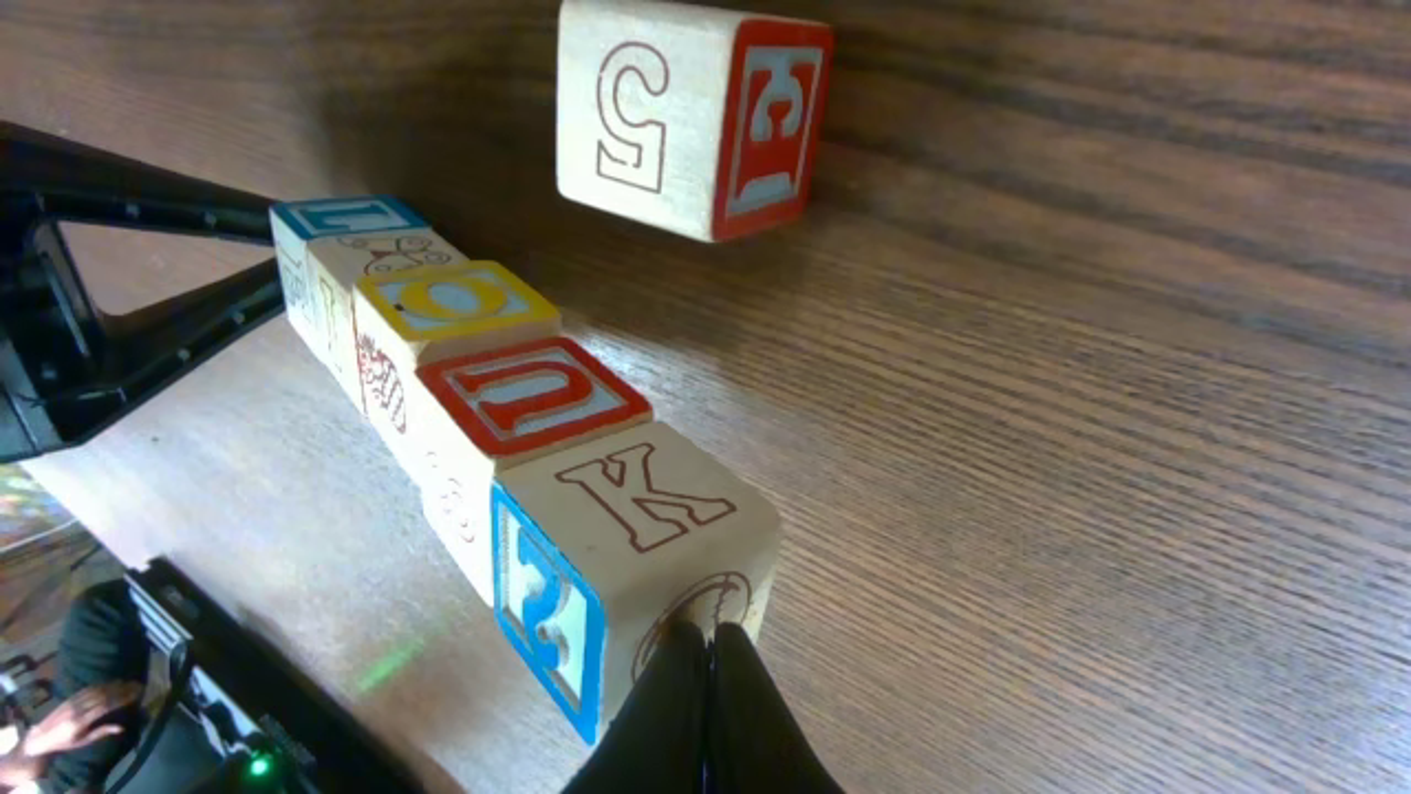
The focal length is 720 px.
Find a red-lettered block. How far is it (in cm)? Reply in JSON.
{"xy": [532, 398], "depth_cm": 11.5}
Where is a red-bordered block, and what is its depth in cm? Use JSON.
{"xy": [781, 58], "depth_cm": 10.1}
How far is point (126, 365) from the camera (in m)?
0.17
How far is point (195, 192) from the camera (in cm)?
17.0
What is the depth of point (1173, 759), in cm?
12.3
